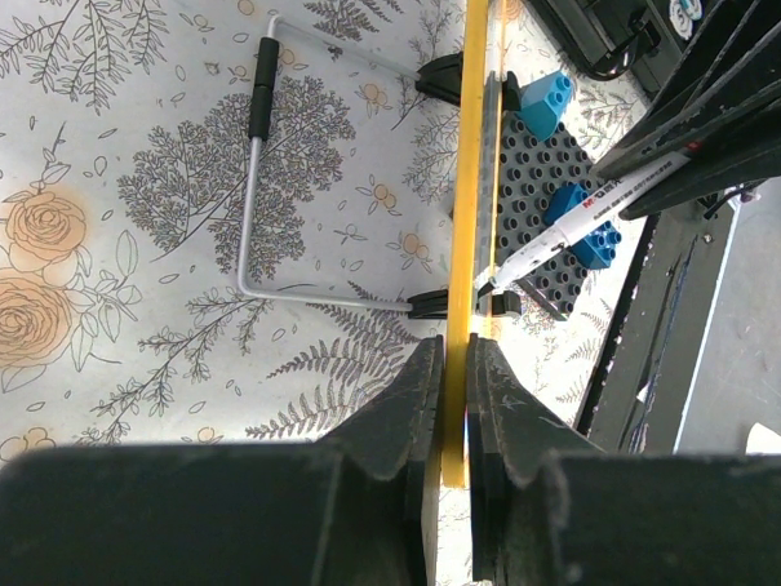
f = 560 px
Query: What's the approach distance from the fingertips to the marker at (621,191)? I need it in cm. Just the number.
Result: 5.8
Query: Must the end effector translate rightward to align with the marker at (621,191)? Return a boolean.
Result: true
